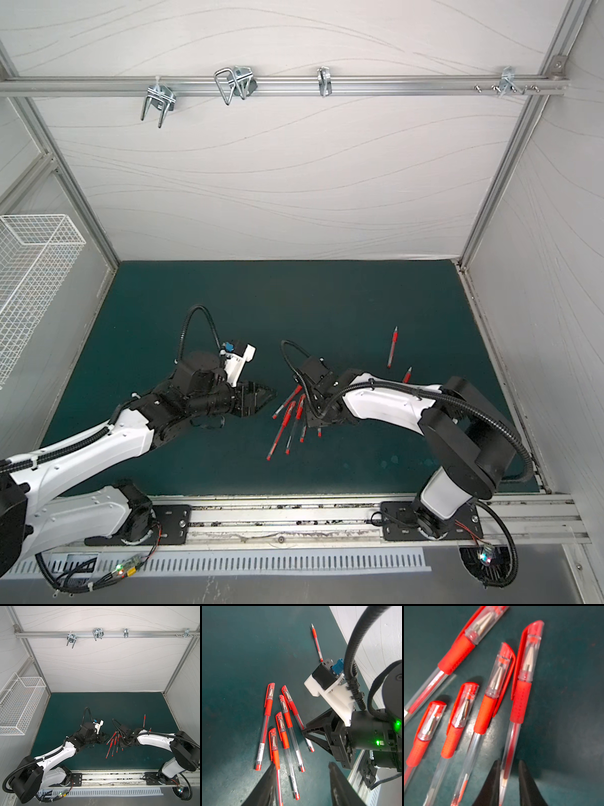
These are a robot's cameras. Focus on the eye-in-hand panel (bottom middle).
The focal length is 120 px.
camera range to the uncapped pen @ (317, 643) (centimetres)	37.9
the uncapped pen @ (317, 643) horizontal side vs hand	right
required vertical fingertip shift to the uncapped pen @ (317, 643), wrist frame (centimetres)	8.6 up
